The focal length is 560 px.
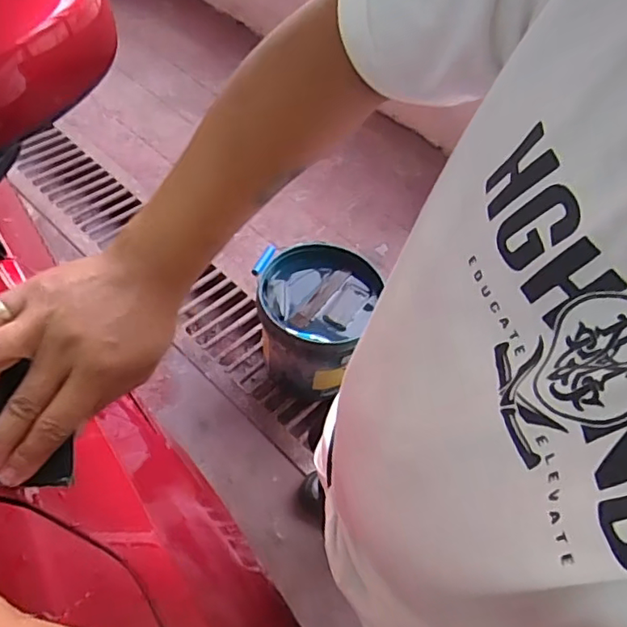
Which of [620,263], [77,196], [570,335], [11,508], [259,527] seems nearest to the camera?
[620,263]

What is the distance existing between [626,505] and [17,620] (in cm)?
28.1

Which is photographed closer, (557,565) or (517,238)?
(557,565)

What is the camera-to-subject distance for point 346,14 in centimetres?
36.7

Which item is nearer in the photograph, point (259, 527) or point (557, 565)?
point (557, 565)

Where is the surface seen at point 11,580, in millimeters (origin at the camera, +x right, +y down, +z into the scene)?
(-176, 156, 326)

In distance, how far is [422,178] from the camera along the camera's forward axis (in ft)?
7.366

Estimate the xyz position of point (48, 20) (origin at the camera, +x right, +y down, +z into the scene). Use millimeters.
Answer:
(-277, -306, 583)

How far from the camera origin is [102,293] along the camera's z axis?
0.382m

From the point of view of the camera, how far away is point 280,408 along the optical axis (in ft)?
4.945

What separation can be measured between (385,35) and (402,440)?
25.5cm

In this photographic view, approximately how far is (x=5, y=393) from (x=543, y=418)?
0.321 m

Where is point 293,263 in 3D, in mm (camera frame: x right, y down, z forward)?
(-52, -131, 1453)

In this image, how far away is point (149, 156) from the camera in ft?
6.889

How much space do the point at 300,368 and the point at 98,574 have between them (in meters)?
1.027

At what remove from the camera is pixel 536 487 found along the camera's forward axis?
0.256 meters

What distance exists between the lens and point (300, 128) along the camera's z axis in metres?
0.409

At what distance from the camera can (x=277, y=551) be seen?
1.324 m

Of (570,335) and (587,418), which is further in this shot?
(570,335)

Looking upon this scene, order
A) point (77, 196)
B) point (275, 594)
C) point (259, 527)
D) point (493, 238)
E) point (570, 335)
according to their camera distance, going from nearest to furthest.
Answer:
point (570, 335)
point (493, 238)
point (275, 594)
point (259, 527)
point (77, 196)

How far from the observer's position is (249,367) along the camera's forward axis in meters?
1.633

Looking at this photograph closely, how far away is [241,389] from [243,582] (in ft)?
3.333

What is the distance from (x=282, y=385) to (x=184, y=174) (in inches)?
46.28
